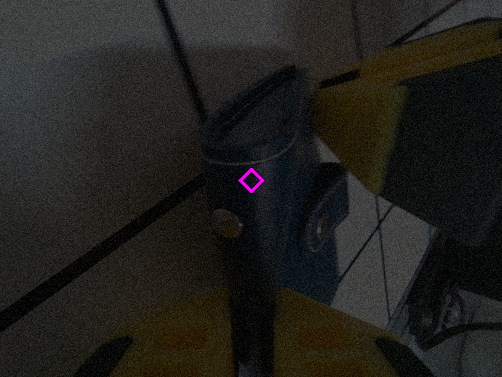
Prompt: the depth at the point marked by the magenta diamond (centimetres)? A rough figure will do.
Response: 5

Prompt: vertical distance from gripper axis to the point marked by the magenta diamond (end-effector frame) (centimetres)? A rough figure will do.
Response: 5 up

